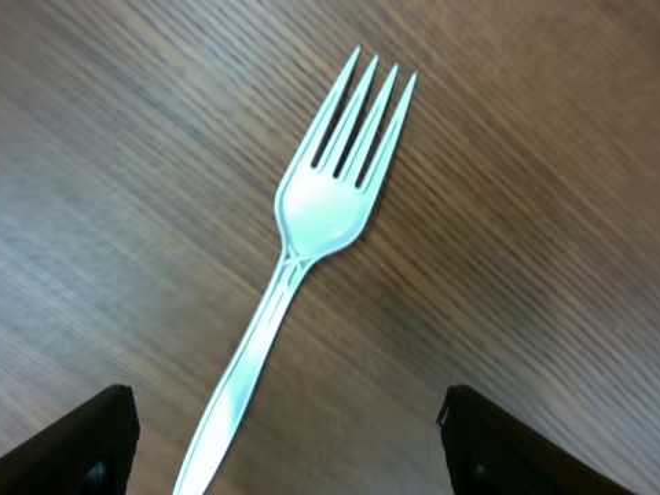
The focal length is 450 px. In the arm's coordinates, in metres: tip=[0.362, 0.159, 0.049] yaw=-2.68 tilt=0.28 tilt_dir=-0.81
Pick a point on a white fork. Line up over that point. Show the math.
White fork: at (325, 204)
Where the gripper would land: (305, 315)
Error right in the picture ≈ 0.006 m
Error up in the picture ≈ 0.039 m
Picture right, in the arm's axes = (cos(yaw), sin(yaw)) = (cos(-2.68), sin(-2.68)) = (-0.895, -0.445)
Picture up, in the arm's axes = (-sin(yaw), cos(yaw)) = (0.445, -0.895)
Move = error right × picture right + error up × picture up = 0.006 × (-0.895, -0.445) + 0.039 × (0.445, -0.895) = (0.012, -0.038) m
Target = tip + move = (0.362, 0.159) + (0.012, -0.038) = (0.374, 0.121) m
Distance to move = √(0.012² + (-0.038)²) = 0.040 m
Lined up already (within 0.02 m)? 0.040 ≥ 0.02, so no
